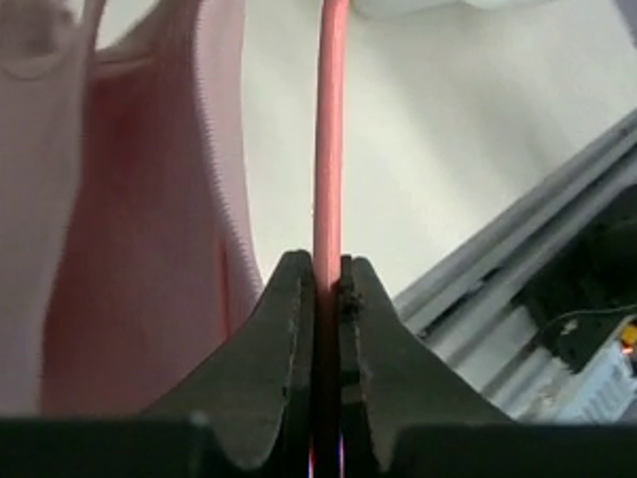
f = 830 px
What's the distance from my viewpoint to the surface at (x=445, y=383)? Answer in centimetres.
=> 8.7
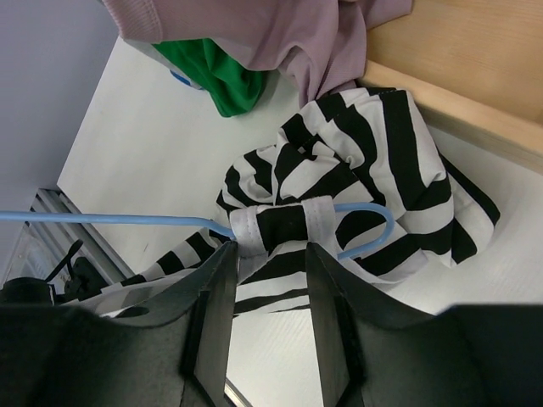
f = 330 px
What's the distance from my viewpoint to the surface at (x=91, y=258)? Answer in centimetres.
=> 51.9
